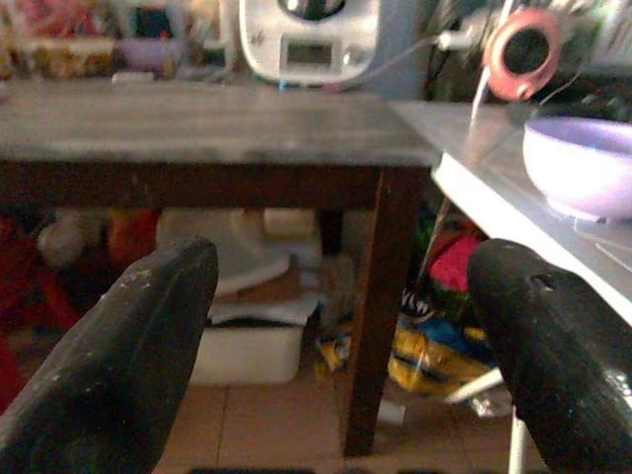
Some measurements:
### Distance of the surface at 168,408 from the lens?
7.1 centimeters

### What is the depth value of the surface at 135,48?
84.0 centimeters

### what's the real distance the surface at 135,48 to the surface at 376,389
84.8 centimeters

